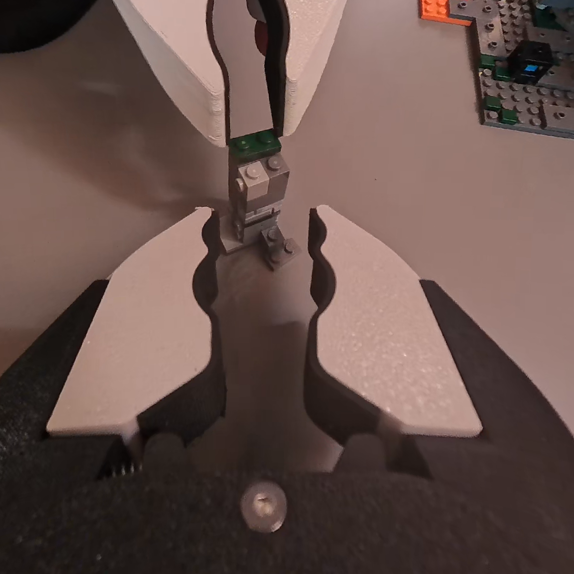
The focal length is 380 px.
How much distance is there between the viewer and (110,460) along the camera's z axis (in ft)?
0.20

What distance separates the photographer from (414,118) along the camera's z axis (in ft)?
0.68

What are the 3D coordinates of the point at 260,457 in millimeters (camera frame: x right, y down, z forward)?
(-11, 61, 151)

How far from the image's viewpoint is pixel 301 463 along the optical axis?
0.502ft

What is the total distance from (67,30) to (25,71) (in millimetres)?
36

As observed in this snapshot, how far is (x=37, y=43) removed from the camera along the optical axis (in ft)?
0.61

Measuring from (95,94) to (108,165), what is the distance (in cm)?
4.6

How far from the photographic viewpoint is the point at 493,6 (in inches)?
9.18

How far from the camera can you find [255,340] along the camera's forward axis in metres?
0.16

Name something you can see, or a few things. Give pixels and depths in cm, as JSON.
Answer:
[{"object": "table", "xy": [5, 200], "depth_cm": 16.4}, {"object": "baseplate build", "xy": [569, 71], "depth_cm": 22.3}, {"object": "brick column", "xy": [257, 200], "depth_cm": 13.1}]

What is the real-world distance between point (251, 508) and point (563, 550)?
1.58 inches

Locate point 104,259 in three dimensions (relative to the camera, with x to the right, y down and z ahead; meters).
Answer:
(-0.081, -0.013, 0.163)

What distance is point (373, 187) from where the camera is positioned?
191 mm

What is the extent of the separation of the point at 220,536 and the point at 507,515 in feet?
0.13

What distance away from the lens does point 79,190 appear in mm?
170
